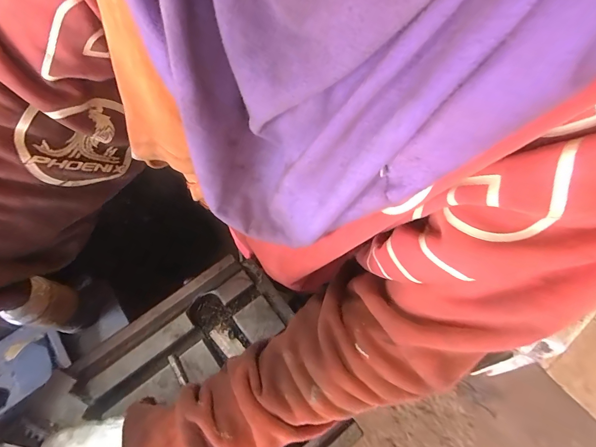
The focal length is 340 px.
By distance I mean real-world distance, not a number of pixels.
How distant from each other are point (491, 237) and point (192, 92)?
0.585 ft

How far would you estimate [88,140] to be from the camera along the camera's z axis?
0.307 meters

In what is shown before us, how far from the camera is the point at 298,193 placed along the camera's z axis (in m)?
0.234

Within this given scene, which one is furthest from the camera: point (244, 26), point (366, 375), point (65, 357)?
point (65, 357)

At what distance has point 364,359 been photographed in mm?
256

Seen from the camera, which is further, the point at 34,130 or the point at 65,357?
the point at 65,357

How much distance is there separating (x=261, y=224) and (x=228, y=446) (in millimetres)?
178

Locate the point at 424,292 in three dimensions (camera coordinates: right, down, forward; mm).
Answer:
(80, 44, 221)

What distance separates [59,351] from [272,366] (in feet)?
1.506

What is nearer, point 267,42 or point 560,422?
point 267,42

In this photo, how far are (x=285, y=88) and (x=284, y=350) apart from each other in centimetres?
20.5

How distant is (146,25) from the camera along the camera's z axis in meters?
0.188

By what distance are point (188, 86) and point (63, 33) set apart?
0.120m

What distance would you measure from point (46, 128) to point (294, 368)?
28.7cm

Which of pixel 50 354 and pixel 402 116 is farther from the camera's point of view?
pixel 50 354

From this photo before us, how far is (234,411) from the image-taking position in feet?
0.897

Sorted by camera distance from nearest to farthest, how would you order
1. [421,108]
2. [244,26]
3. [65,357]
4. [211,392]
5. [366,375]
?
1. [421,108]
2. [244,26]
3. [366,375]
4. [211,392]
5. [65,357]

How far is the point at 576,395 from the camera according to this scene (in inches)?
46.70

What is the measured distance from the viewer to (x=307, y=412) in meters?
0.266

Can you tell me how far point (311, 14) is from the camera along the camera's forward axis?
0.495 feet

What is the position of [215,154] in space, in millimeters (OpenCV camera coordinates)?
(-59, -49, 233)

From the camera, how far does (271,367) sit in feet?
0.906

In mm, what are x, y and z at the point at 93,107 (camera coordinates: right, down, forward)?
(-179, -101, 281)
